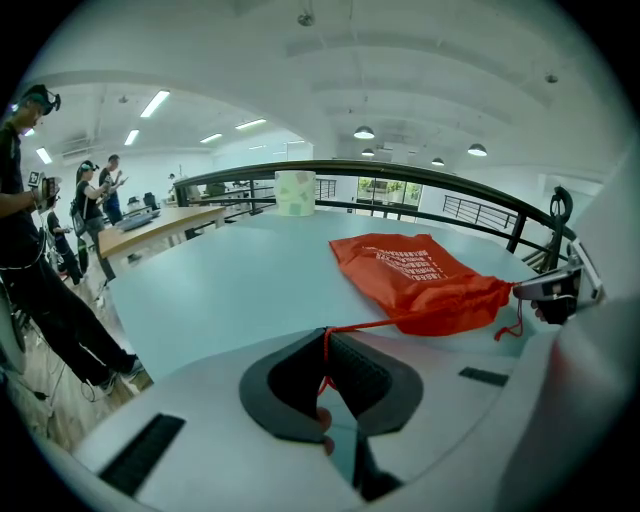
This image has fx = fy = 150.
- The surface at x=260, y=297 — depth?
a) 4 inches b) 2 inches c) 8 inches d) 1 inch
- c
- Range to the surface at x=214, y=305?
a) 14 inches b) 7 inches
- b
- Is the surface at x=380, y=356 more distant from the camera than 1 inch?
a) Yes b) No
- a
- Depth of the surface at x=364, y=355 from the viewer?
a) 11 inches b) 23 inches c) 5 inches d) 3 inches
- d
